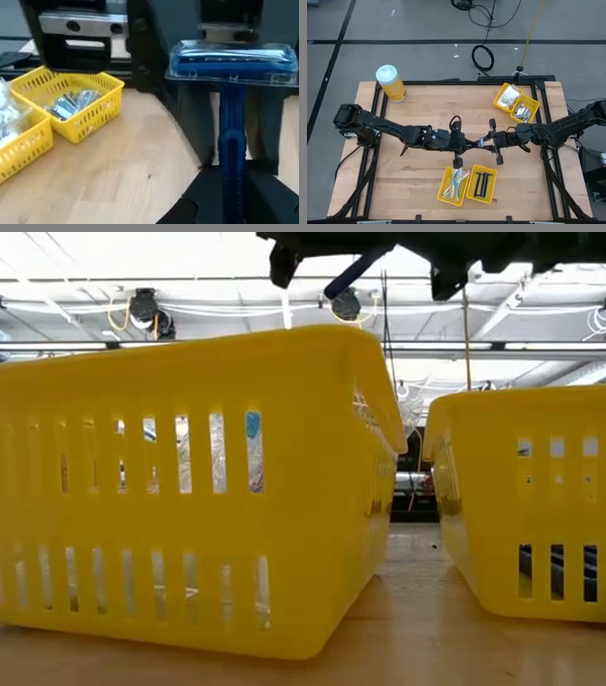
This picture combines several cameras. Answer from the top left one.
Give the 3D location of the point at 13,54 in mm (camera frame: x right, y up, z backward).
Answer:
(-264, 113, -652)

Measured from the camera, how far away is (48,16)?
15.2cm

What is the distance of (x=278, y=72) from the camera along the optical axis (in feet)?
0.282

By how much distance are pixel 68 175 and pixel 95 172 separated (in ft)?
0.113

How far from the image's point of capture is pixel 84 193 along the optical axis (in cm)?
39.0

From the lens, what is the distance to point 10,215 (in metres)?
0.382

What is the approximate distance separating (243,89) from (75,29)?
9.7 centimetres

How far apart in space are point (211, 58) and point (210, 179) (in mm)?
36

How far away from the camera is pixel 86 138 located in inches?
18.39

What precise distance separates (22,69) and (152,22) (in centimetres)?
55.0

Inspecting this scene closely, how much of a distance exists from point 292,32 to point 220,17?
4.1cm

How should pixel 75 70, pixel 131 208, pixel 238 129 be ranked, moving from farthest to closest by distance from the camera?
pixel 131 208, pixel 75 70, pixel 238 129

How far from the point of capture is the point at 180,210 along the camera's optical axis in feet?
0.226

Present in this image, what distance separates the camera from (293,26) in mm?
119

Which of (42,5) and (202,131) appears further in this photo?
(42,5)

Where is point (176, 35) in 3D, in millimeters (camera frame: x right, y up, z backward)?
(11, 31, -123)

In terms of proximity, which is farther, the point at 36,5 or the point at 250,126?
the point at 36,5

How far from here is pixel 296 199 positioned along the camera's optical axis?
0.069 meters

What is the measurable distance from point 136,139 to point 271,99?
357mm

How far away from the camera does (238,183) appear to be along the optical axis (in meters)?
0.091

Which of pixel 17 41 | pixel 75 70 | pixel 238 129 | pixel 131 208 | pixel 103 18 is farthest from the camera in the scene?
pixel 17 41

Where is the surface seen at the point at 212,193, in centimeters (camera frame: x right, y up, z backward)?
(1.6, -2.1, -7.6)

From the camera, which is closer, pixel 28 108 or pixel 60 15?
pixel 60 15
